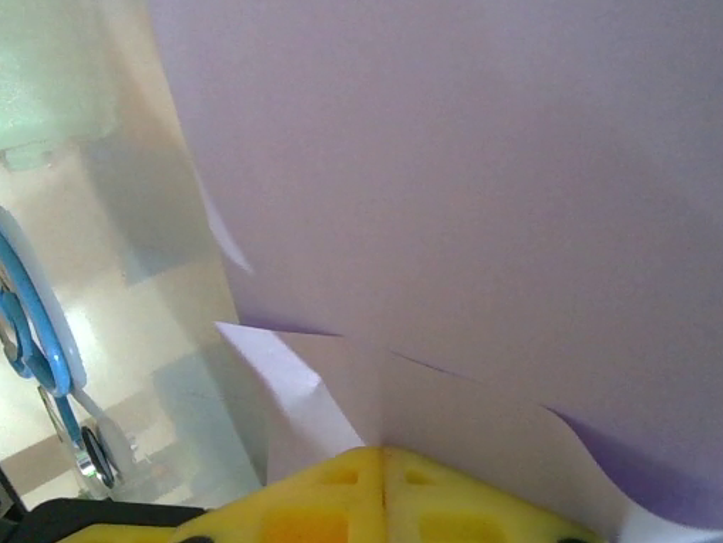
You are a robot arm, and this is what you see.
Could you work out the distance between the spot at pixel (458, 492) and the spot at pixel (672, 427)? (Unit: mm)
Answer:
32 mm.
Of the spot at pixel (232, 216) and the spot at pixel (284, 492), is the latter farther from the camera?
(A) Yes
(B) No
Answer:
B
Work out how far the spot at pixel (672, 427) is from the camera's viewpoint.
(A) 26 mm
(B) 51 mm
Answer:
B
